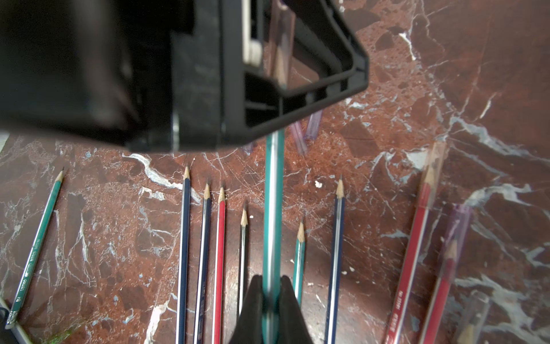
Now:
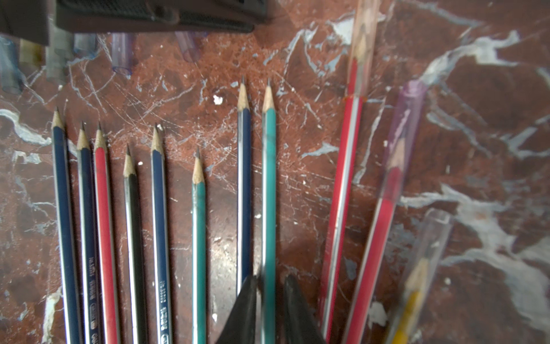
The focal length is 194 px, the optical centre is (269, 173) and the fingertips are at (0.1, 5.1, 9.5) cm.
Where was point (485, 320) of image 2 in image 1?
out of view
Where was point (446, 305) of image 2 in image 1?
out of view
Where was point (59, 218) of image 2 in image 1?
[181, 247]
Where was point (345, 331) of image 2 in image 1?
out of view
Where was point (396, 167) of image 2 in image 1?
[451, 259]
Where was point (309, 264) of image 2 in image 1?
[383, 315]
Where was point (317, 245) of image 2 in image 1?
[389, 301]
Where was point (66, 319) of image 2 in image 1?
[177, 329]
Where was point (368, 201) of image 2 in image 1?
[429, 276]
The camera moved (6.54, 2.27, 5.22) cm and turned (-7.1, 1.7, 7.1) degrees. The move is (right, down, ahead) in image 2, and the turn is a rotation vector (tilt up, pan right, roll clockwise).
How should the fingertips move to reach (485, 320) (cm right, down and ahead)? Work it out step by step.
In image 1: out of view, so can't triangulate
Estimated depth ~ 7.6 cm
Right of the camera ~ 8.6 cm
Down from the camera ~ 5.4 cm
From the fingertips = (right, down, depth) - fingertips = (8.6, 5.4, 7.6) - (0.1, 5.1, 9.5) = (8.5, 0.3, -1.9) cm
If I closed now, would that point be between the fingertips? no
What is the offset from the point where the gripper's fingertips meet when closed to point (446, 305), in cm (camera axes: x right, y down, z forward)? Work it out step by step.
In image 1: out of view, so can't triangulate
Estimated depth ~ 8.0 cm
Right of the camera ~ 7.4 cm
Down from the camera ~ 5.1 cm
From the fingertips = (right, down, depth) - fingertips = (7.4, 5.1, 8.0) - (0.1, 5.1, 9.5) = (7.3, 0.0, -1.5) cm
If I closed now, would that point be between the fingertips? no
